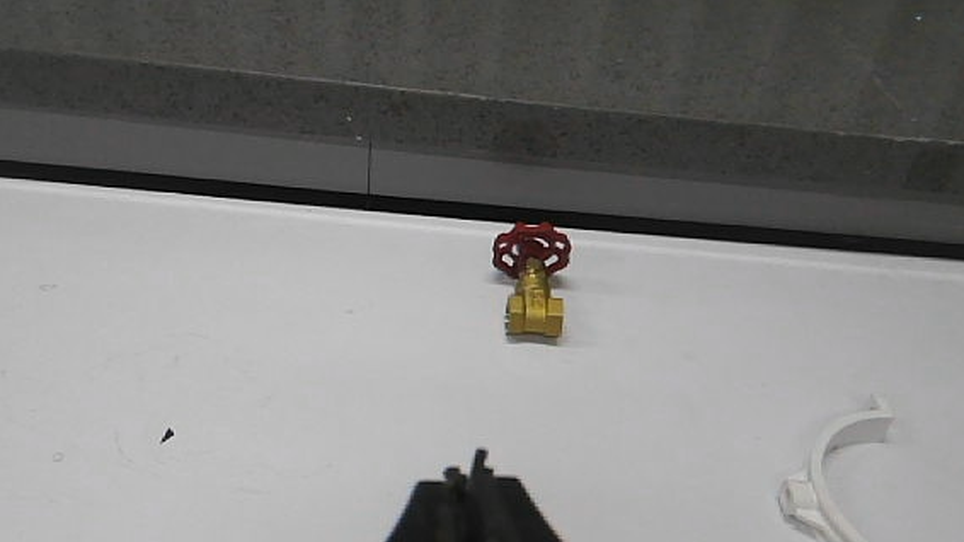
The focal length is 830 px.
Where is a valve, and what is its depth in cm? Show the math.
Pixel: (532, 253)
Opposite edges: (531, 225), (531, 333)
Apparent size = 333 - 225 = 108 px
Actual size: about 7.1 cm
Depth = focal length * actual size / apparent size = 830 * 7.1 / 108 = 54.6 cm
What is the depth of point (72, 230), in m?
0.56
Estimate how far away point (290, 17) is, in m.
0.61
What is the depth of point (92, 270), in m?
0.53
